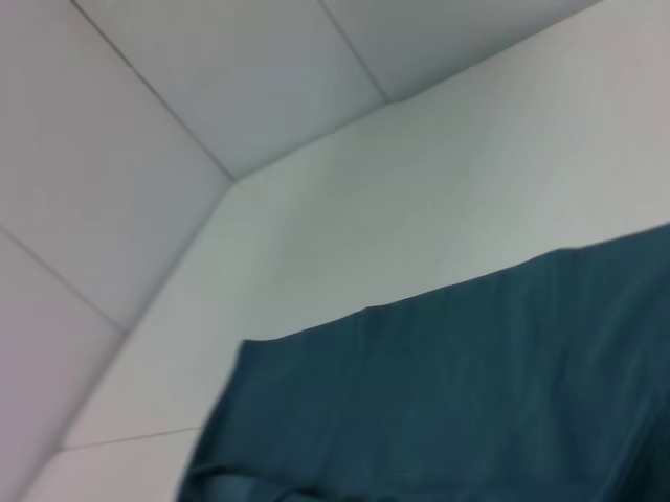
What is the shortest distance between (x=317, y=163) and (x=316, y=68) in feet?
0.47

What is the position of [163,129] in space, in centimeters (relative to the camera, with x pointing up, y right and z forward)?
(22.1, -31.3, 112.9)

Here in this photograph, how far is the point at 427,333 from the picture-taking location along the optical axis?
527mm

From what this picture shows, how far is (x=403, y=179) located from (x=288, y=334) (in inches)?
9.52

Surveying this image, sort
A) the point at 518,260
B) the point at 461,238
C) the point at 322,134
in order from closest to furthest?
the point at 518,260, the point at 461,238, the point at 322,134

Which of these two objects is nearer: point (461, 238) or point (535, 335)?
point (535, 335)

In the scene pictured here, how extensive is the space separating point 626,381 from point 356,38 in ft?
2.23

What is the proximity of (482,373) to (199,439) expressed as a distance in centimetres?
29.1

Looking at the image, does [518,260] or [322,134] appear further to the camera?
[322,134]

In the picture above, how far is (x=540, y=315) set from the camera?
46.1cm

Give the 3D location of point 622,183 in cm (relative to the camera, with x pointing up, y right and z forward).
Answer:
(5.7, 22.6, 51.4)

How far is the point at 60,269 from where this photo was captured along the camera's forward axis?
938 mm

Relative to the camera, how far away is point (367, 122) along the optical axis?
998mm

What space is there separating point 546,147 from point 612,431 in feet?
1.11

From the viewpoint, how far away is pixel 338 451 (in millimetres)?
489

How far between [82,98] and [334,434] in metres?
0.76

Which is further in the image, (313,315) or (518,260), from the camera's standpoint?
(313,315)

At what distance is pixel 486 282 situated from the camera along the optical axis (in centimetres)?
52.6

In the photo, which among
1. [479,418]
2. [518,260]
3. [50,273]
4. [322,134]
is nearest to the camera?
[479,418]

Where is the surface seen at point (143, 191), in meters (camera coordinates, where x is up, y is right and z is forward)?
(0.104, -0.331, 1.073)

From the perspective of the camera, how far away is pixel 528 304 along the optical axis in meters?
0.48

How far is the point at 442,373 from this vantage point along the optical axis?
0.48 meters

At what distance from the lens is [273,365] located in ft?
2.09
